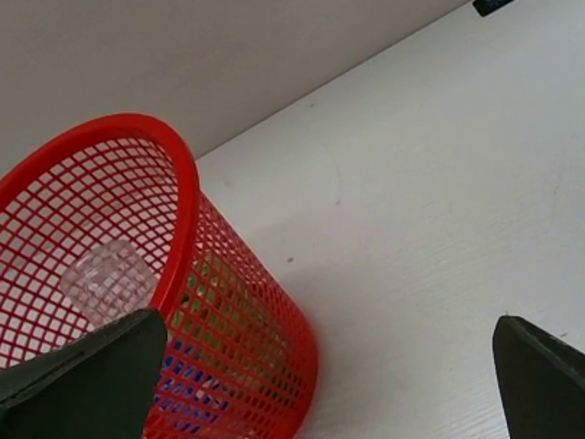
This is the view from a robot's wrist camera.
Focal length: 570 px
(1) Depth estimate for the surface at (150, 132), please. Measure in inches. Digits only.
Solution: 15.0
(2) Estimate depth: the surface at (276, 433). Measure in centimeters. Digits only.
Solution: 43.1
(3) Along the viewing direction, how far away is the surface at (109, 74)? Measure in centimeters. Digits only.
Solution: 63.5
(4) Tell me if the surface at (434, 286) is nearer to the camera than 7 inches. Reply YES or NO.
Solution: NO
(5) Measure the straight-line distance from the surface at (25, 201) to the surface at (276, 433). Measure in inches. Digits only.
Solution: 10.6
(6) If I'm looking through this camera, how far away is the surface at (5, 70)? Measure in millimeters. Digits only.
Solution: 616
